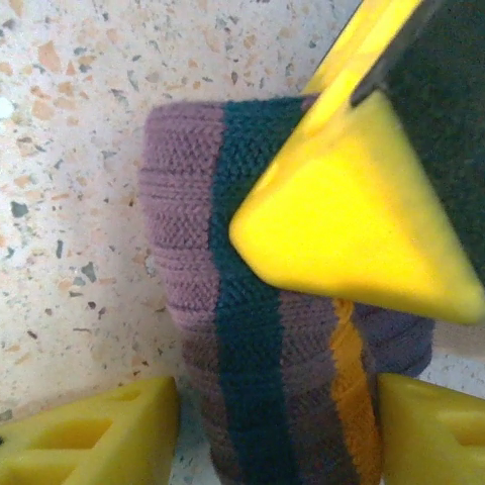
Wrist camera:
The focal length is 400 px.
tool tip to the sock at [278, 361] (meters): 0.026
